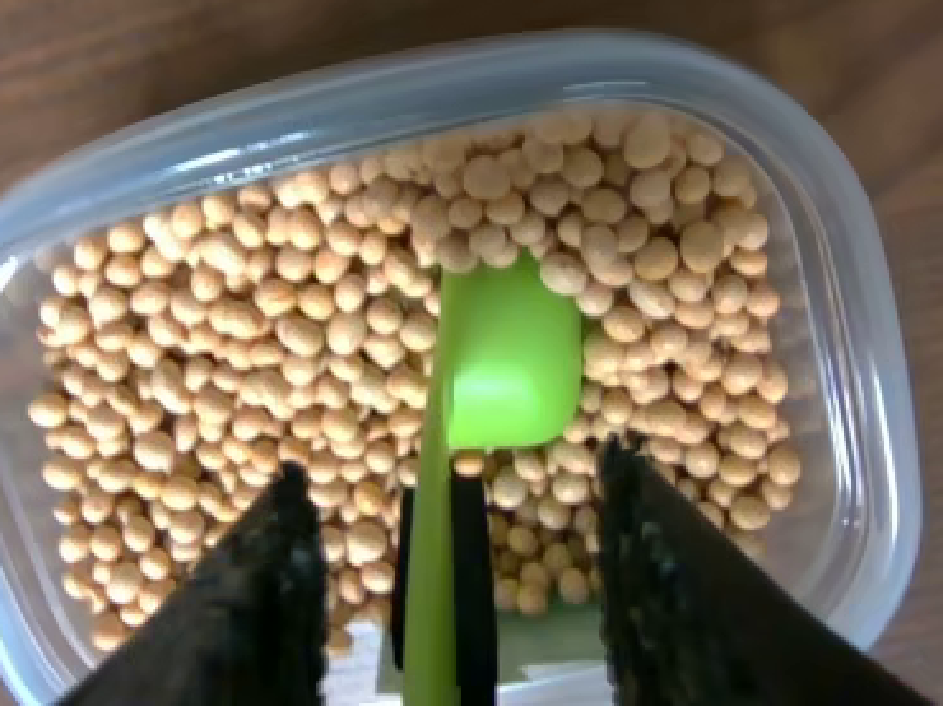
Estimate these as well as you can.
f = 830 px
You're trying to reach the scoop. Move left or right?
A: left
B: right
B
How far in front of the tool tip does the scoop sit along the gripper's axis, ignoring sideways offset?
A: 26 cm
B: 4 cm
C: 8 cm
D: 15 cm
B
